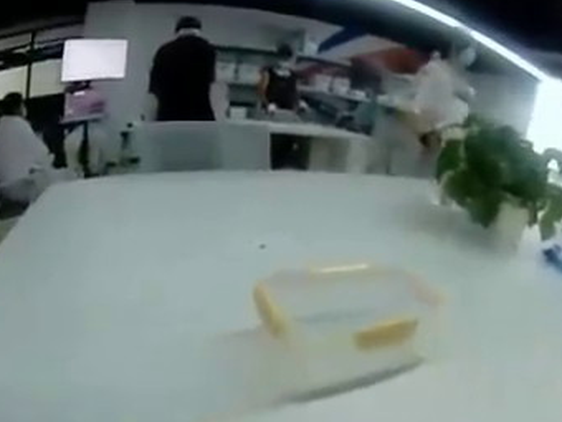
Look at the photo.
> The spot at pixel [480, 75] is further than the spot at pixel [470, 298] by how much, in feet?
By about 14.2ft.
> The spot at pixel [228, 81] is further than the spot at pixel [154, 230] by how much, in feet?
By about 11.6ft.
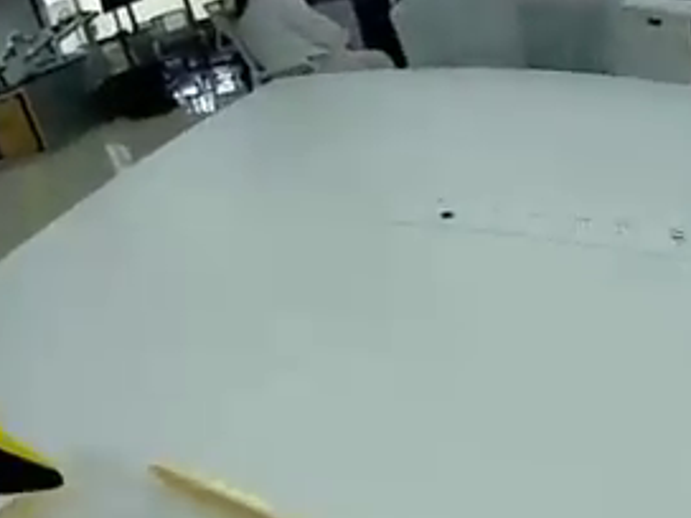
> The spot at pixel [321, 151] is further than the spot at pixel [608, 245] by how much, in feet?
By about 0.9ft.
